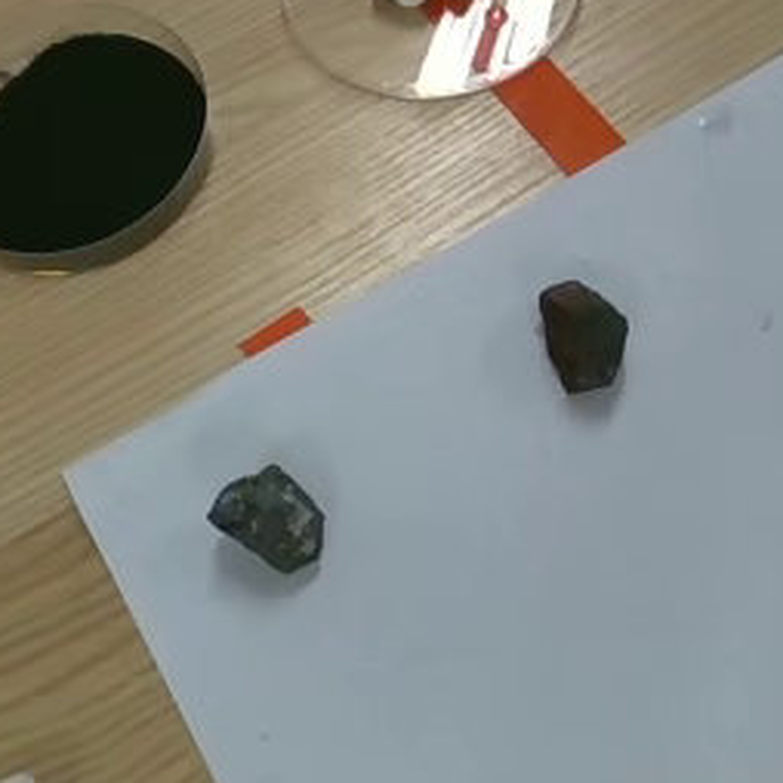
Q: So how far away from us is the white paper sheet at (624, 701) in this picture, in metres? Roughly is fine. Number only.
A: 0.27
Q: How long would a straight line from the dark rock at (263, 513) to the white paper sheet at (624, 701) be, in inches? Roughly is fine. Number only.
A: 4
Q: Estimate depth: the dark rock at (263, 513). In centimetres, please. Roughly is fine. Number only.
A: 28
